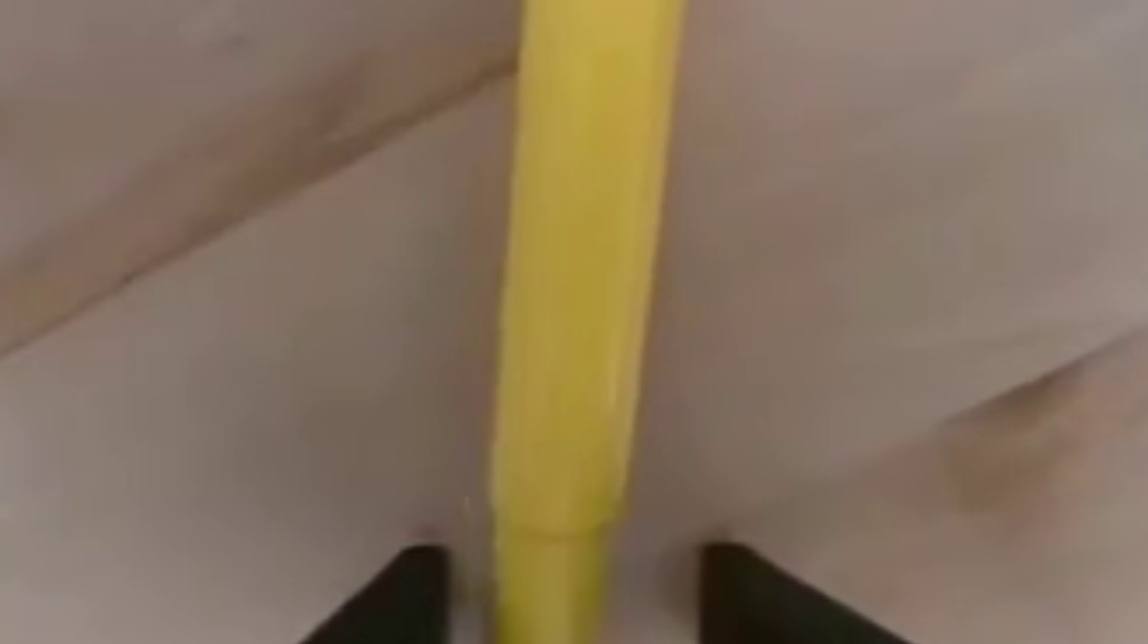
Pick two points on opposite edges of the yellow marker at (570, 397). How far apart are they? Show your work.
Actual size: about 1.0 cm
Opposite edges: (503, 392), (636, 403)
Size in the image = sqrt((636 - 503)^2 + (403 - 392)^2) = 133 px
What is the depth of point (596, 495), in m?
0.090
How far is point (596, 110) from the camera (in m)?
0.079
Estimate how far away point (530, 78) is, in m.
0.081
